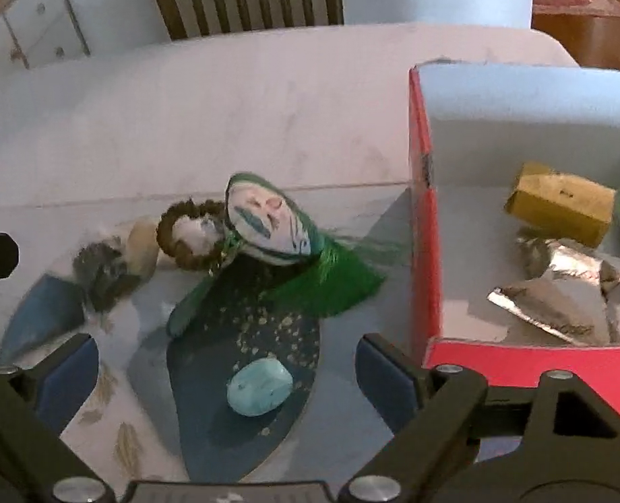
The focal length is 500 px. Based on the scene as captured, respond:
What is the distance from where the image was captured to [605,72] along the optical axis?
0.29 meters

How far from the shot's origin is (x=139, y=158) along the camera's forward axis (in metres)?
0.44

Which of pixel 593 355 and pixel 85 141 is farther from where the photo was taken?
pixel 85 141

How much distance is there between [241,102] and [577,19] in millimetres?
2033

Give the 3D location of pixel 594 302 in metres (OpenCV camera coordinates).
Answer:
(0.167, 0.030, 0.260)

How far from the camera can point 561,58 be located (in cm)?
49.6

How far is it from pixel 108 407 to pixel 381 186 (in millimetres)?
258

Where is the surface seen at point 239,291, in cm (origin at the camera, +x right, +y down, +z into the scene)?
(-4.8, 2.8, 34.2)

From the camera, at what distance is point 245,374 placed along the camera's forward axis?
280 millimetres

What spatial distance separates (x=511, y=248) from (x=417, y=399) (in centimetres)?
27.5

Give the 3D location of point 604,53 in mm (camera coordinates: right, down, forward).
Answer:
(1187, -752, 1638)

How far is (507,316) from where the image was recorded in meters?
0.31

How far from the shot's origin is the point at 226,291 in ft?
1.12

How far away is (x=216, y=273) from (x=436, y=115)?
0.19 m

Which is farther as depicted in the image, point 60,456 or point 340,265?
point 340,265

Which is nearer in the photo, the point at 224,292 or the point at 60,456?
the point at 60,456

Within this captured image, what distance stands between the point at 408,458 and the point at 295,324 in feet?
0.84

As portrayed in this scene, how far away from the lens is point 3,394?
0.07 metres

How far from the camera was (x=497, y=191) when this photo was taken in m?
0.37

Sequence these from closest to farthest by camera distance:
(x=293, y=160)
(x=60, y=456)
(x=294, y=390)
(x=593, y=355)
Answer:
(x=60, y=456), (x=593, y=355), (x=294, y=390), (x=293, y=160)

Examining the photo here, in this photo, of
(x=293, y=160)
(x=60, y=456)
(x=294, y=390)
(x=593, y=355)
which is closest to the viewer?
(x=60, y=456)

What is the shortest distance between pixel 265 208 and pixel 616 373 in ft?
0.73

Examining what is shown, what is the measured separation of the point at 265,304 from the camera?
333mm
